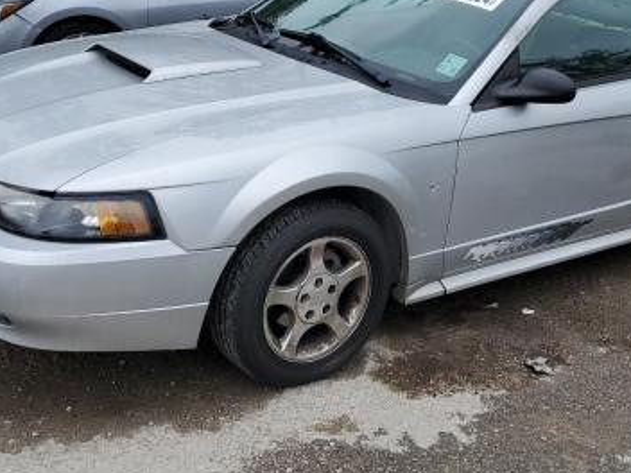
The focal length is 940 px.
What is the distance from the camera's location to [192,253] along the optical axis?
3.05 m

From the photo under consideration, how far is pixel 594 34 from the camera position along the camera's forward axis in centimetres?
414

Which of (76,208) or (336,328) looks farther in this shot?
(336,328)

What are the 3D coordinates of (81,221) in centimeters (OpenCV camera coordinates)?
(-73, -5, 296)

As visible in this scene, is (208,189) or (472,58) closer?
(208,189)

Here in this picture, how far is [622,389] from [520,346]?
46cm

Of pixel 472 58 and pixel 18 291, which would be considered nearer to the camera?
pixel 18 291

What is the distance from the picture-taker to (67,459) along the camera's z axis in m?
3.05

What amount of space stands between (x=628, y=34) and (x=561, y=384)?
169cm

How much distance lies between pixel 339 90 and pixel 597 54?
1310mm

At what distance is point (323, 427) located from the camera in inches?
131

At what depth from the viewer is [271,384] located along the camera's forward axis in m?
3.45

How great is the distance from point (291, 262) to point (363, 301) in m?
0.38

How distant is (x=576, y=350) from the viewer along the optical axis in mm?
4005

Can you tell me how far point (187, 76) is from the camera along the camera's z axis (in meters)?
3.71

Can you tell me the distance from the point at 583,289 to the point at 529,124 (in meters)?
1.19

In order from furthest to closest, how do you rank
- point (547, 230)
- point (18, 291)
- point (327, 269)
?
point (547, 230) → point (327, 269) → point (18, 291)

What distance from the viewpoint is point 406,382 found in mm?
3632

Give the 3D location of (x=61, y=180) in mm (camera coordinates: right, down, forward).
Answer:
(-800, -179, 2975)

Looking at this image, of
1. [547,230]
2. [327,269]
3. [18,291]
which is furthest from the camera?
[547,230]

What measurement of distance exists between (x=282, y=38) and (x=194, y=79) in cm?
66

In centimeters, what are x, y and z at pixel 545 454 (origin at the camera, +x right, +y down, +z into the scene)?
(80, 76, 329)

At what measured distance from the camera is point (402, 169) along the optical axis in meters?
3.44
